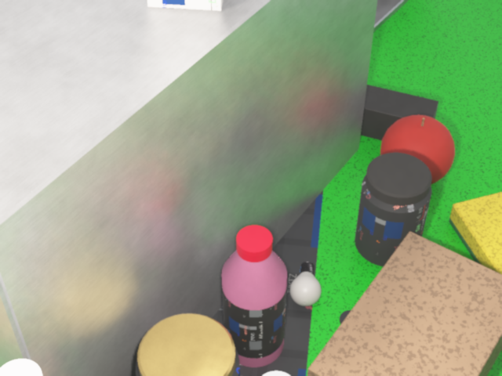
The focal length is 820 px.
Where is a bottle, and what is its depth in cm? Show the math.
Location: (255, 298)
Edge pixels: (223, 296), (285, 296)
Apparent size = 285 - 223 = 62 px
Physical size ≈ 5.5 cm
Distance = focal length · physical size / apparent size = 820 · 5.5 / 62 = 72.7 cm
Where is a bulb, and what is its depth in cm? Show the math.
Location: (305, 286)
Edge pixels: (291, 283), (319, 283)
Apparent size = 319 - 291 = 28 px
Physical size ≈ 2.8 cm
Distance = focal length · physical size / apparent size = 820 · 2.8 / 28 = 82.0 cm
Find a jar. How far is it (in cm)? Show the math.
Location: (391, 204)
Edge pixels: (359, 205), (425, 214)
Apparent size = √((425 - 359)² + (214 - 205)²) = 67 px
Physical size ≈ 6.5 cm
Distance = focal length · physical size / apparent size = 820 · 6.5 / 67 = 79.6 cm
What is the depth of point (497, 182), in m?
0.937
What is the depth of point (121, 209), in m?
0.581
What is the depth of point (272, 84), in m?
0.705
